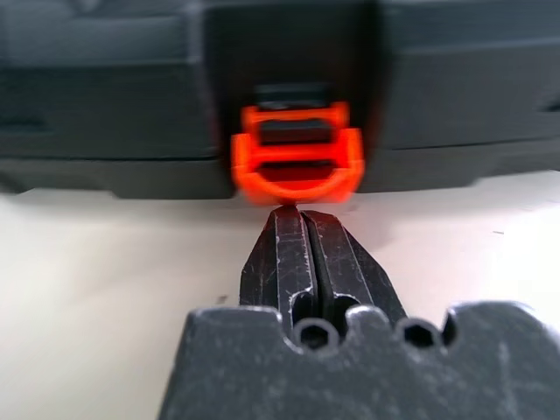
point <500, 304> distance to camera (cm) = 5.2
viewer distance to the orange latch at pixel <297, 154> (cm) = 8.3
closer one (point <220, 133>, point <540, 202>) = point <220, 133>
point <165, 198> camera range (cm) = 11.5
